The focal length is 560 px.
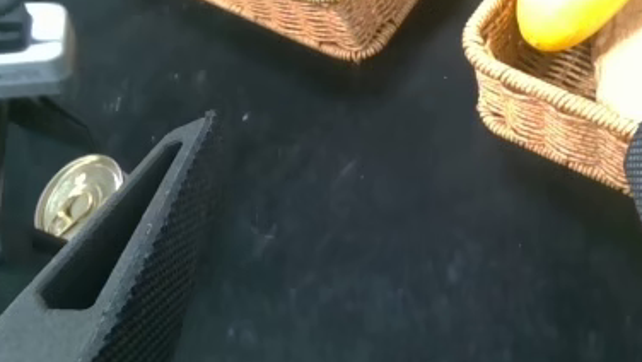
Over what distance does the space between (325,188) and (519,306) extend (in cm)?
13.8

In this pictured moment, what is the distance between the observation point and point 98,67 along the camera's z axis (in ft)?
1.595

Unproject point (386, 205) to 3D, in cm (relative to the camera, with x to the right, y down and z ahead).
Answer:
(4.0, 1.5, 33.4)

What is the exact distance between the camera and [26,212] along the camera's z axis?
1.448 ft

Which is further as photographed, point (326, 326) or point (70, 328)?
point (326, 326)

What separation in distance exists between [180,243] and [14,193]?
407 mm

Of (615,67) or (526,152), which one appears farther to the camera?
(526,152)

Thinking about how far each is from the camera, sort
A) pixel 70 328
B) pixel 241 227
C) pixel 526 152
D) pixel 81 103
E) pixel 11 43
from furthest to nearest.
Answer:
pixel 81 103 → pixel 241 227 → pixel 526 152 → pixel 11 43 → pixel 70 328

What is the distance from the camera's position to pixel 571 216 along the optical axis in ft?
0.955

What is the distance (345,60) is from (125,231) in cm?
31.2

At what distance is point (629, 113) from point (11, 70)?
0.982 feet

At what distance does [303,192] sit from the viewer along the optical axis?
1.180 feet

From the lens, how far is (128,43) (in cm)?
48.7

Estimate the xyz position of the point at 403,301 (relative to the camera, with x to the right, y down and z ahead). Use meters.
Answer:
(0.047, 0.066, 0.306)

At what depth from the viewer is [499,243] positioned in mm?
299

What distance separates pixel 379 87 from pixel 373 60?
0.025 meters

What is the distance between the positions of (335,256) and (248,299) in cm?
5.9

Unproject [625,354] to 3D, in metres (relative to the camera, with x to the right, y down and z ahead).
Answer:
(0.147, 0.084, 0.253)

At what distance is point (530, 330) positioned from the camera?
0.275 meters

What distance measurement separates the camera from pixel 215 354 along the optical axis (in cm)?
33.5

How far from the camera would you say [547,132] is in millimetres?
289

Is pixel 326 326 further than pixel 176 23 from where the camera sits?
No

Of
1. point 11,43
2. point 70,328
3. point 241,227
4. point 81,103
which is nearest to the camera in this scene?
point 70,328
